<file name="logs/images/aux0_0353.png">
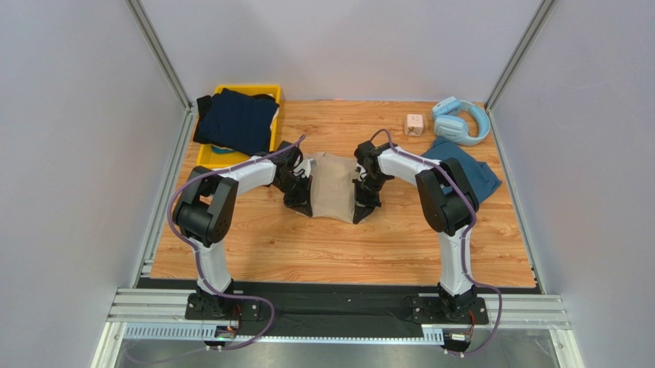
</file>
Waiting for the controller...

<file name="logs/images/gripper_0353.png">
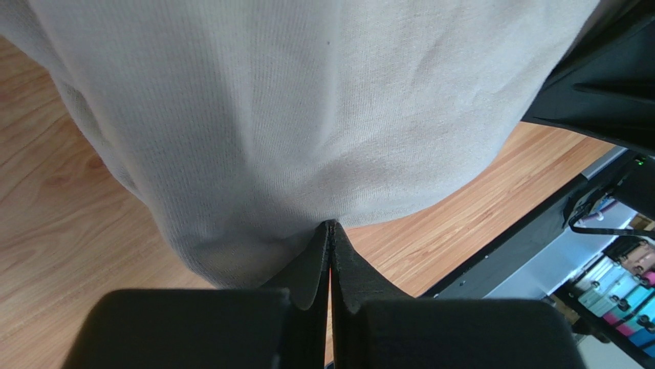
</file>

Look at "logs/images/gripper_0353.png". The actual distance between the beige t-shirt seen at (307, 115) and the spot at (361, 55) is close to 29 mm.
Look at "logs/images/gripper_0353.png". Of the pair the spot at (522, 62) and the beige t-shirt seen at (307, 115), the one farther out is the spot at (522, 62).
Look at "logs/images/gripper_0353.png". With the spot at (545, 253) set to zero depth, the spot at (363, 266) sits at -392 mm.
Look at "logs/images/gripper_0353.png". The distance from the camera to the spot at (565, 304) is 3662 mm.
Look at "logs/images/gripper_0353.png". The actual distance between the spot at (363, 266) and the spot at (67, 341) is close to 124 mm.
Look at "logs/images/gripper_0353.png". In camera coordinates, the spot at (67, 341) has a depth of 130 mm.
